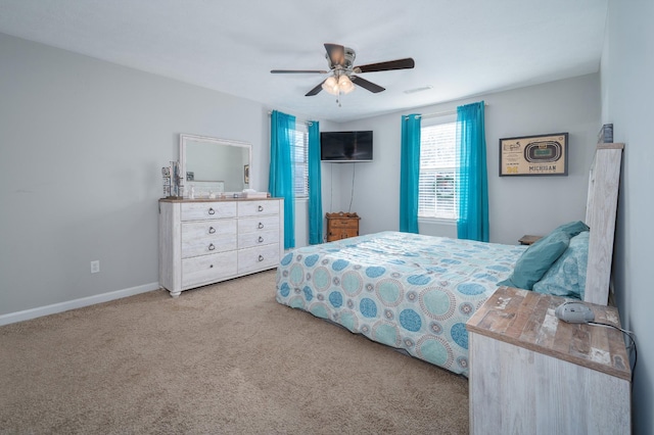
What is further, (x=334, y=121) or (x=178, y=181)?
(x=334, y=121)

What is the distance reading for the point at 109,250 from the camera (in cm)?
328

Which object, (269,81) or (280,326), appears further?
(269,81)

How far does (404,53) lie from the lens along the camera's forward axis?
3.03m

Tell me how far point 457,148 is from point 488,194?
83 cm

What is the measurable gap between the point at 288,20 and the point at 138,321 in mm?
2915

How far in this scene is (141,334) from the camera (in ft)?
8.07

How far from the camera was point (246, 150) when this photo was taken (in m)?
4.45

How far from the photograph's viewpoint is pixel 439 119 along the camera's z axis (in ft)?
15.6

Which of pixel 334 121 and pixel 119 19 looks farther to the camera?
pixel 334 121

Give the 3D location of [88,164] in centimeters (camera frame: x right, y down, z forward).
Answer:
(-247, -54, 310)

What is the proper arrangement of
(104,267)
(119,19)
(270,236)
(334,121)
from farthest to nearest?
(334,121) → (270,236) → (104,267) → (119,19)

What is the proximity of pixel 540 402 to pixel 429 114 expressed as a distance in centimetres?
450

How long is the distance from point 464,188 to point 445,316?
9.99 feet

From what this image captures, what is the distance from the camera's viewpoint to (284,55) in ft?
9.95

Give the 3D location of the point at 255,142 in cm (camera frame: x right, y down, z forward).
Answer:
(-109, -115, 460)

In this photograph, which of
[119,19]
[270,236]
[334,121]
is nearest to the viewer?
[119,19]

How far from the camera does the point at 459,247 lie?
3096 mm

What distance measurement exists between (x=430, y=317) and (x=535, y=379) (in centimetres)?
94

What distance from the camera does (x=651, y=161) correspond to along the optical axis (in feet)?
2.84

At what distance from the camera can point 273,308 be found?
2.97 m

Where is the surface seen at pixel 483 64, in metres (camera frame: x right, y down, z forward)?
(1.73, -1.68, 3.29)

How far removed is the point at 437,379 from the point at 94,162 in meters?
3.73
